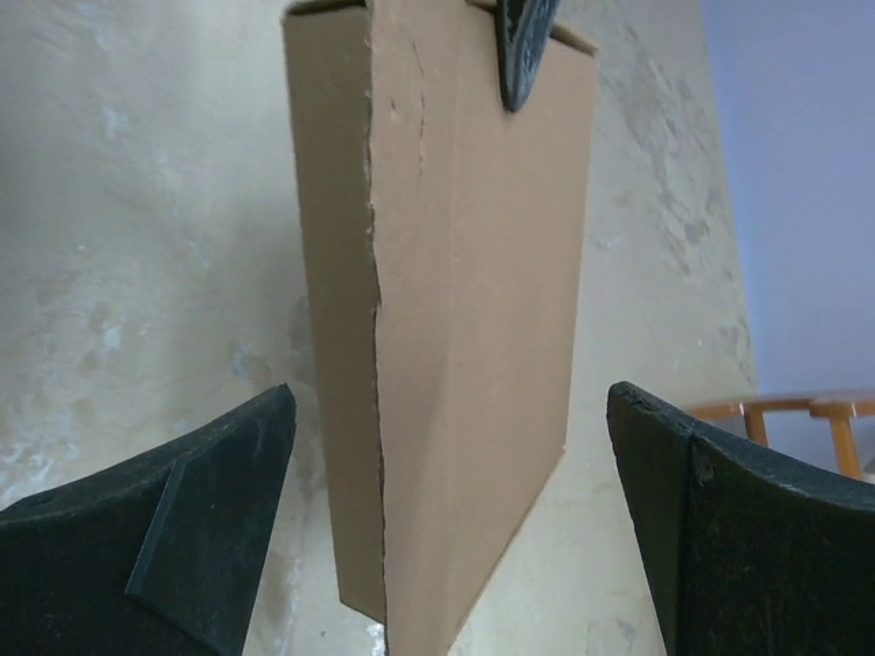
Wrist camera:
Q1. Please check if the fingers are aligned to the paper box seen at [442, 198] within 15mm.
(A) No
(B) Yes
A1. (A)

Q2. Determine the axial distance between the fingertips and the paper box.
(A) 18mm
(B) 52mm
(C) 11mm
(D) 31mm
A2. (B)

